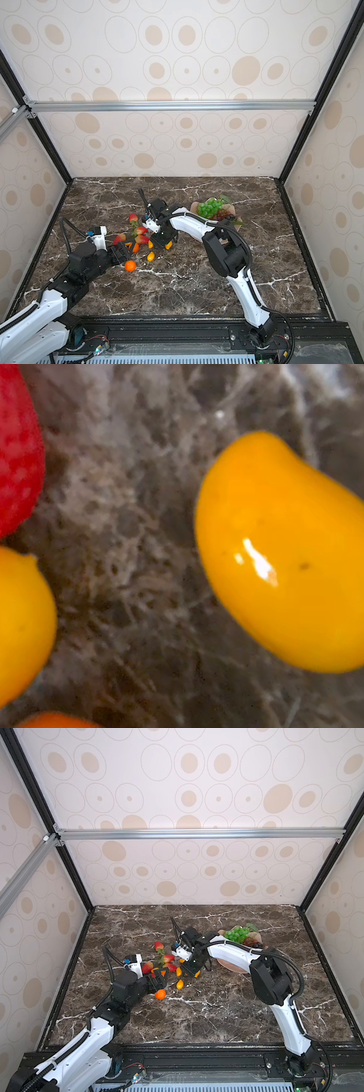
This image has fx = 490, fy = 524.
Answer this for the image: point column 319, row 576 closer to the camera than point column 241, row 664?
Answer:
Yes.
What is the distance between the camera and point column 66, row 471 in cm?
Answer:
9.5
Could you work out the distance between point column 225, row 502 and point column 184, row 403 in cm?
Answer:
2.3
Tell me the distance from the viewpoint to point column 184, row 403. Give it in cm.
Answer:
9.5
